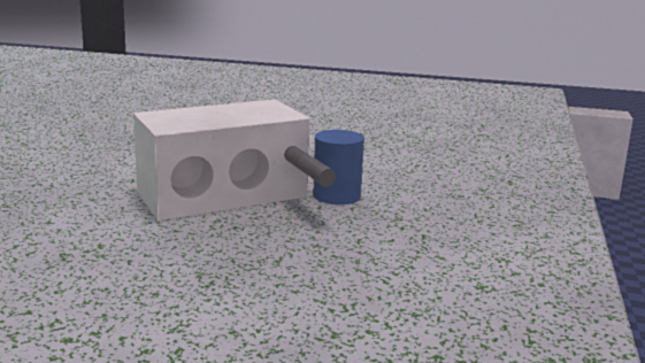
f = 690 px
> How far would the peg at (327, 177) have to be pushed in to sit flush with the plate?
0.05 m
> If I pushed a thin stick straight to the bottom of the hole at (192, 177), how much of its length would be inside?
0.02 m
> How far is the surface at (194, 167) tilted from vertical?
0°
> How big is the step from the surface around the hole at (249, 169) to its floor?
0.02 m
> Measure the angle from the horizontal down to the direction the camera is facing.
21°
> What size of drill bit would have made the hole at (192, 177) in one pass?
0.03 m
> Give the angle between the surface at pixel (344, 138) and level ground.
1°
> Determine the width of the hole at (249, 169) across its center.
0.03 m
